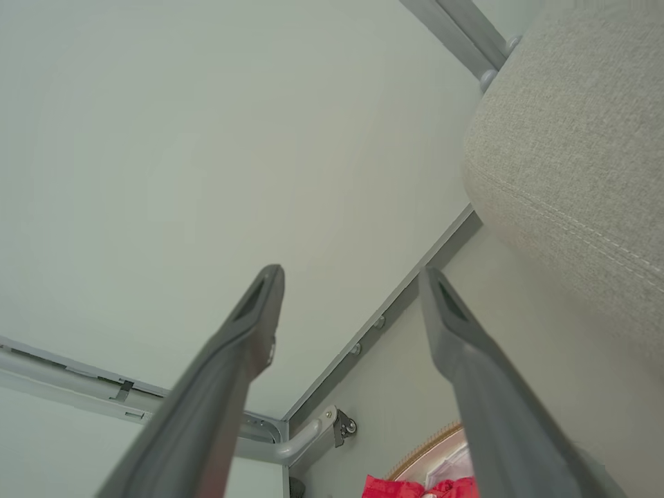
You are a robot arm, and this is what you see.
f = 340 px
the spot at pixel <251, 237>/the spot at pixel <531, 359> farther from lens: the spot at pixel <251, 237>
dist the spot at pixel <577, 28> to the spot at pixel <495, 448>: 34.3 centimetres
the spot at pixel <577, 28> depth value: 26.3 centimetres
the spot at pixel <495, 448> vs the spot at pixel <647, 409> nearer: the spot at pixel <495, 448>
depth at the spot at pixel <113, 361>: 78.0 centimetres
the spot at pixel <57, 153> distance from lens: 55.7 centimetres
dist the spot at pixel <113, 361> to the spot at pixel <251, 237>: 45.3 centimetres
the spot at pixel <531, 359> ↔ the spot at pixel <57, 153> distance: 84.8 centimetres
